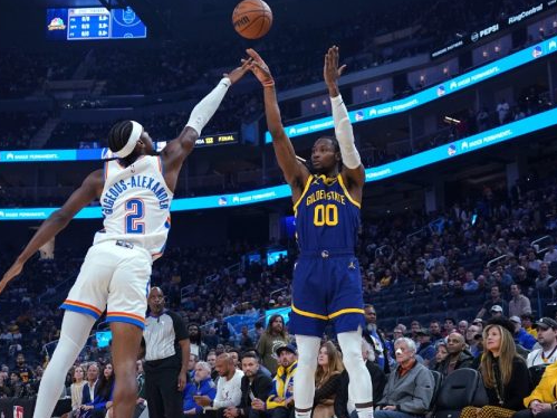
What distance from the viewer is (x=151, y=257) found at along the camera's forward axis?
453 centimetres

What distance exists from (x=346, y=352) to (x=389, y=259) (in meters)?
20.4

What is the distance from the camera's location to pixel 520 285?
16.1 m

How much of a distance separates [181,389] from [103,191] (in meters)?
2.77

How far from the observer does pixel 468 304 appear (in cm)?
1723

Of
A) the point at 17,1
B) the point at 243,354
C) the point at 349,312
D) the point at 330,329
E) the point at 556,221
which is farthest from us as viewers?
the point at 17,1

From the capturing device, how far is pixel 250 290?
28.9m

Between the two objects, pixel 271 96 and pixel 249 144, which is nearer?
pixel 271 96

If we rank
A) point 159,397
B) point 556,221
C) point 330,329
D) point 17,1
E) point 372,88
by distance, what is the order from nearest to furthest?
point 159,397, point 330,329, point 556,221, point 372,88, point 17,1

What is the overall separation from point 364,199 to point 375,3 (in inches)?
398

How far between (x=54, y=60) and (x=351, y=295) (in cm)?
4195

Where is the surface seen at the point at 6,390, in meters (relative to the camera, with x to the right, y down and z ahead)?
(-4.96, 3.31, 14.28)

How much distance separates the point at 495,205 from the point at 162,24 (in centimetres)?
1817

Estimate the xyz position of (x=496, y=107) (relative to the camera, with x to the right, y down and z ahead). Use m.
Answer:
(8.15, -3.78, 28.83)

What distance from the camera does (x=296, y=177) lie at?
5.21m

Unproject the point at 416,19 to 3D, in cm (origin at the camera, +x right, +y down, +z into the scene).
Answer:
(631, -862, 3528)

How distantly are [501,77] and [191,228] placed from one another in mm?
17310

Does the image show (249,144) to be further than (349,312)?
Yes

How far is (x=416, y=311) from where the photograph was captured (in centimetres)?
1865

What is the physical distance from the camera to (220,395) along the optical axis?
346 inches

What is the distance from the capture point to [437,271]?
2066cm

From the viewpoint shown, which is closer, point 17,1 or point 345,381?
point 345,381

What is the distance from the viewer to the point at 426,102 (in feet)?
98.8
